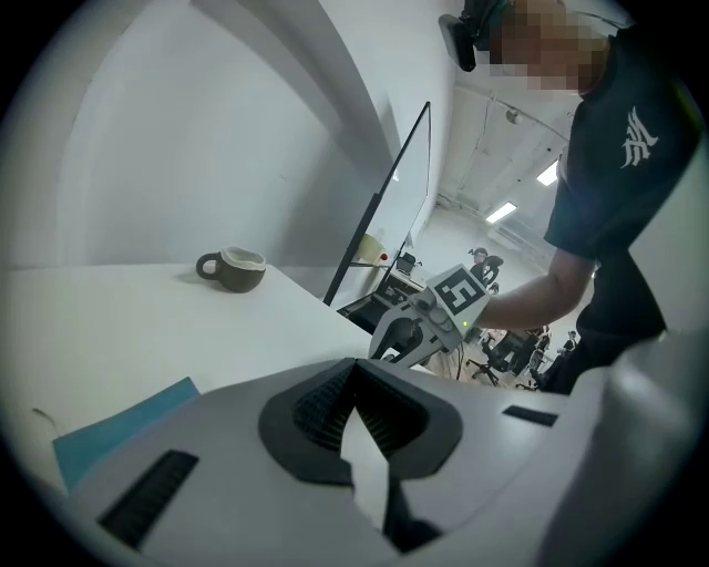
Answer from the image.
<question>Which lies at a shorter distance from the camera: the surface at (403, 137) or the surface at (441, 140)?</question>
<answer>the surface at (403, 137)</answer>
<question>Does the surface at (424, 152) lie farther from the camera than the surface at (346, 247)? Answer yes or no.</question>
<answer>no</answer>
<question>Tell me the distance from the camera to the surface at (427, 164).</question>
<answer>99.3 cm</answer>
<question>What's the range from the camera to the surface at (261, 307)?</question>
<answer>29.4 cm</answer>
